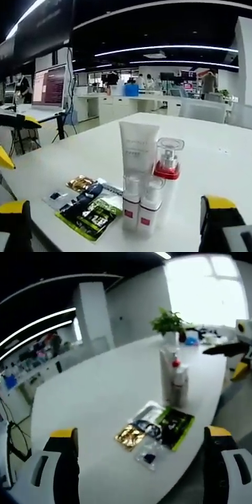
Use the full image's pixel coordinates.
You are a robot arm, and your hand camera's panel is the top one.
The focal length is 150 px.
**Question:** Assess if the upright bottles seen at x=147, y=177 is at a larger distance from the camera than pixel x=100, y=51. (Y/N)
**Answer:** N

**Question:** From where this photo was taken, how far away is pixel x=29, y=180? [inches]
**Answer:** Around 13.4 in

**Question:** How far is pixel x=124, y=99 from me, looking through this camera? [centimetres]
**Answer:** Around 290.1 cm

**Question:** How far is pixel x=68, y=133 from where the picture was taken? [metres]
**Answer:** Around 3.086 m

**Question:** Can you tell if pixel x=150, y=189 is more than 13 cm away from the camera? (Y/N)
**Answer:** Y

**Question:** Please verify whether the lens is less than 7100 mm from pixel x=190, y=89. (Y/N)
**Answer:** Y

